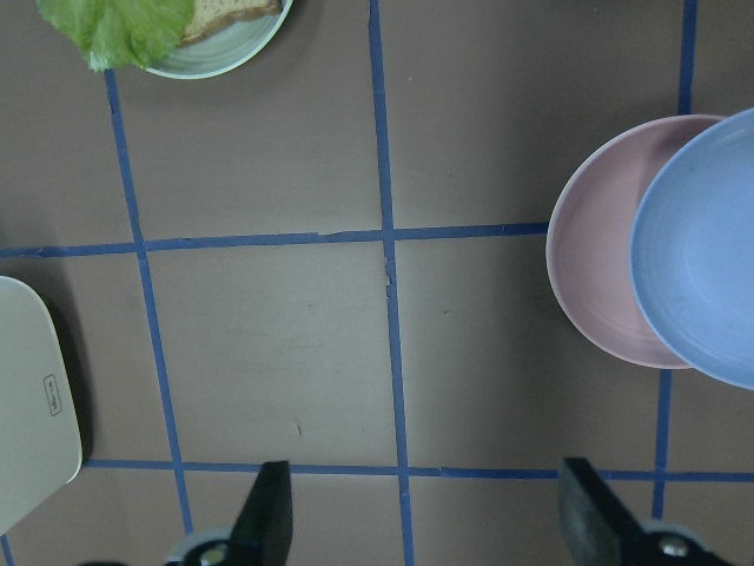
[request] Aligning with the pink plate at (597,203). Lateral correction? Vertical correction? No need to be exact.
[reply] Right 6 inches, up 4 inches
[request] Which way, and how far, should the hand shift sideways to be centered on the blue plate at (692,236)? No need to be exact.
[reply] Right 9 inches
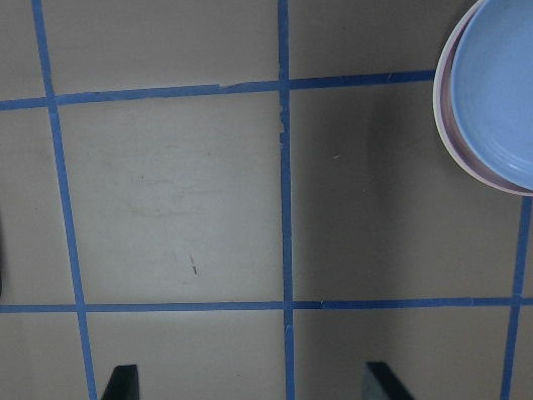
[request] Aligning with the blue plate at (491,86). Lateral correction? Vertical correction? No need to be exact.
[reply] Right 10 inches, up 6 inches
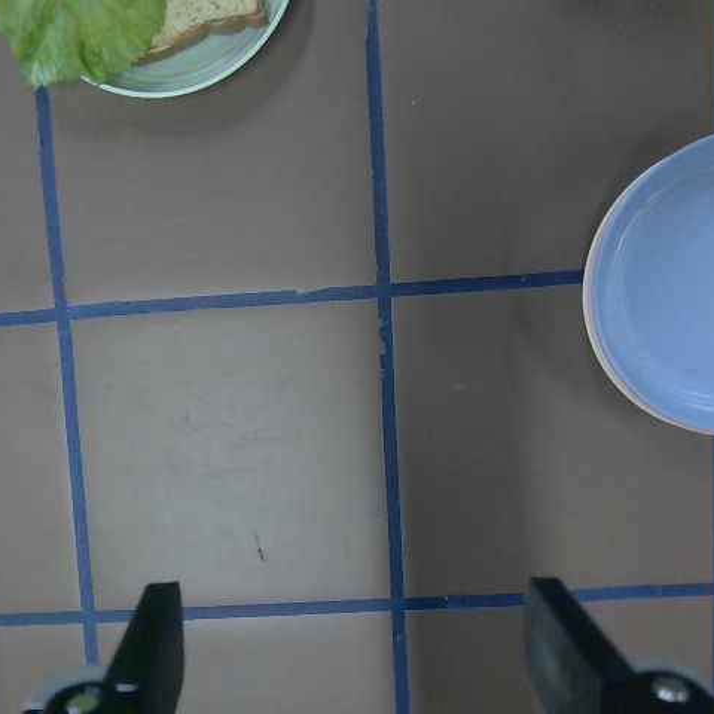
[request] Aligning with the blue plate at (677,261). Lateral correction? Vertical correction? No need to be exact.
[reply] Right 10 inches, up 4 inches
